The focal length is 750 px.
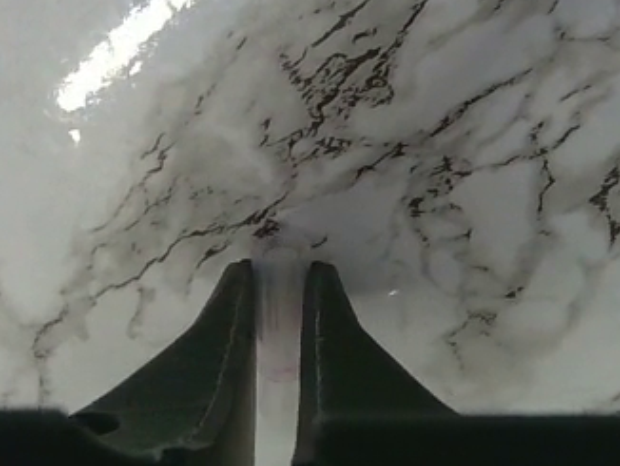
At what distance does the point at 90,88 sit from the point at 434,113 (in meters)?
0.07

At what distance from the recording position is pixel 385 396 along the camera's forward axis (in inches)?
3.30

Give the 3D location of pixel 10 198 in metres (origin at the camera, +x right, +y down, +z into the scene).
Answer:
(-0.064, -0.007, 0.160)

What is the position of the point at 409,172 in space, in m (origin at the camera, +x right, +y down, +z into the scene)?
(0.018, -0.011, 0.137)

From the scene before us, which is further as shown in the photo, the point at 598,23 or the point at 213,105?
the point at 213,105

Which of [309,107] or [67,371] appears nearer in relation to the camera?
[309,107]

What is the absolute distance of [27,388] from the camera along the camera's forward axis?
0.19 metres

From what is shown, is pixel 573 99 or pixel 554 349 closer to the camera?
pixel 573 99

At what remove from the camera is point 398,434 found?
0.03 metres

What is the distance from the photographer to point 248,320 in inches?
4.42

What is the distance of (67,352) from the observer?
7.05 inches

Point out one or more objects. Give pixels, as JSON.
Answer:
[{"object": "small clear pen cap", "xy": [284, 250]}]

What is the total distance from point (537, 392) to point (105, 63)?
0.11 metres

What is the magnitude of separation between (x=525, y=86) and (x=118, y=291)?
0.10 meters

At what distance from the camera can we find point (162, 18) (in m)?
0.13

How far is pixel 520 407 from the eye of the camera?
0.521 ft

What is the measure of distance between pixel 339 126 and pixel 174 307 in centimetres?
5.8

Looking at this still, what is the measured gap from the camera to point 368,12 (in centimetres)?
12.4
